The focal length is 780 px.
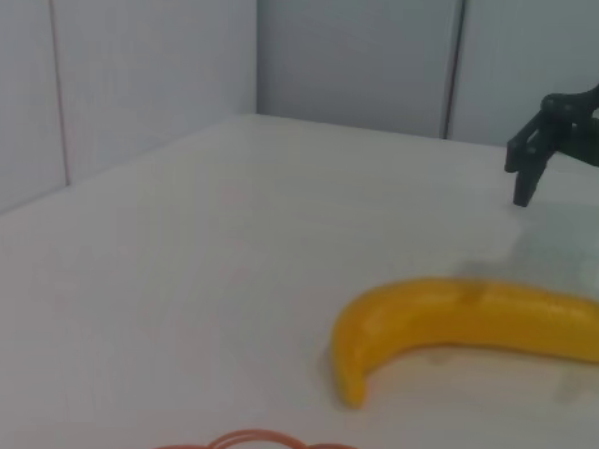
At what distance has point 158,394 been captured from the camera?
395 mm

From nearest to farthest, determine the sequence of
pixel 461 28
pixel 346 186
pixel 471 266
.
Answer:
pixel 471 266, pixel 346 186, pixel 461 28

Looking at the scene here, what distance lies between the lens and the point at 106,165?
738 millimetres

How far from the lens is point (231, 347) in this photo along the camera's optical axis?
44.2cm

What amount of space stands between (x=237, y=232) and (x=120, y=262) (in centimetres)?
10.0

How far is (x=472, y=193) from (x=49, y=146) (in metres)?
0.38

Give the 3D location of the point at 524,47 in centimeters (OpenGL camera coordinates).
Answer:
(24.2, 19.1, -85.0)

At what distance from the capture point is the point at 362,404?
1.289 feet

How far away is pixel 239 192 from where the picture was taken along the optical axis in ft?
2.28

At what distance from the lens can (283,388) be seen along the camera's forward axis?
40.4cm

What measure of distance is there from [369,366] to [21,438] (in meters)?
0.17

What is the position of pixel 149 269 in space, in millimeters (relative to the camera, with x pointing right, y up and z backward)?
(-104, -31, -537)

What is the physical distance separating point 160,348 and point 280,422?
0.10 meters

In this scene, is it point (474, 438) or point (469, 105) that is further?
point (469, 105)

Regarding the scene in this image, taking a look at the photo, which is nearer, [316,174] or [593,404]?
[593,404]

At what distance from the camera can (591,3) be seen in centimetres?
81.6

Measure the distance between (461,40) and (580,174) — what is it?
20.7 centimetres

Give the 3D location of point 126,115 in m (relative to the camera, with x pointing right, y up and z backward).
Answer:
(-0.167, 0.105, -0.752)

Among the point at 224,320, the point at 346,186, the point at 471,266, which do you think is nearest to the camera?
the point at 224,320

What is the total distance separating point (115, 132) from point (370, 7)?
0.35 metres

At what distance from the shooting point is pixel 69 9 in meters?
0.65

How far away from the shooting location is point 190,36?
83.4 cm

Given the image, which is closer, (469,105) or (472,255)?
(472,255)
